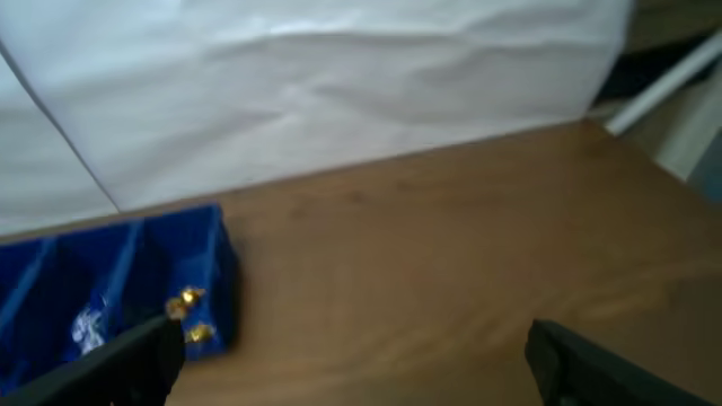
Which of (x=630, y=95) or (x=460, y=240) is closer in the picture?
(x=460, y=240)

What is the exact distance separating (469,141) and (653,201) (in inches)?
10.83

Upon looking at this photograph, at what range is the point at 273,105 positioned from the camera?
500 millimetres

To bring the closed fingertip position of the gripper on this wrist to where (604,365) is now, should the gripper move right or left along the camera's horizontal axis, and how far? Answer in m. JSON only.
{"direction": "right", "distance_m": 0.048}

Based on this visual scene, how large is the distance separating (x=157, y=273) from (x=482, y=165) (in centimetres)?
48.6

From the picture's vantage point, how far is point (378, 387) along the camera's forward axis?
0.347m

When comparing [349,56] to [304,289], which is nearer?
[304,289]

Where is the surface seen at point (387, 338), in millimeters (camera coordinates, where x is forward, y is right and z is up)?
(383, 30, -137)

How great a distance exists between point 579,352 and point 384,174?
0.523 metres

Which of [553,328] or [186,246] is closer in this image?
[553,328]

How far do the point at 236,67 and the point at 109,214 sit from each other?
0.316 meters

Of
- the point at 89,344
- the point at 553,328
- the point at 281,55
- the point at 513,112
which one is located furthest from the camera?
the point at 513,112

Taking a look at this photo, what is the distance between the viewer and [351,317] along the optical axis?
405 mm

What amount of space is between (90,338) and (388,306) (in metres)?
0.316

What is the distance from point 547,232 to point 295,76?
1.261ft

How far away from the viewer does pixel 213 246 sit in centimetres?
38.8

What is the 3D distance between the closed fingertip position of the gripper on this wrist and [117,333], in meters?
0.344

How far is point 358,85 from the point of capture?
524 millimetres

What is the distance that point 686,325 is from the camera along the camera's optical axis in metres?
0.365

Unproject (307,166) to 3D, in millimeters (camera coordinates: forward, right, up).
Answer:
(589, -82, 64)

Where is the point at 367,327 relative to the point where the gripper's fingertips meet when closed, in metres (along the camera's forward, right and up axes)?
(0.295, 0.008, -0.099)

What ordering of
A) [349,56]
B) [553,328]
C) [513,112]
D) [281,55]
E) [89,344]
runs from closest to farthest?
[553,328], [89,344], [281,55], [349,56], [513,112]

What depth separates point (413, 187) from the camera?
1.854ft

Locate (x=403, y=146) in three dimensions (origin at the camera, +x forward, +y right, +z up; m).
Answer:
(0.613, 0.073, 0.100)

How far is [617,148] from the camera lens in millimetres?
597

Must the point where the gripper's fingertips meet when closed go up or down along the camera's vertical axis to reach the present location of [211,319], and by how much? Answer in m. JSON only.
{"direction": "down", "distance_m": 0.076}

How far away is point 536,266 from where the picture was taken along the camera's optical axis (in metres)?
0.434
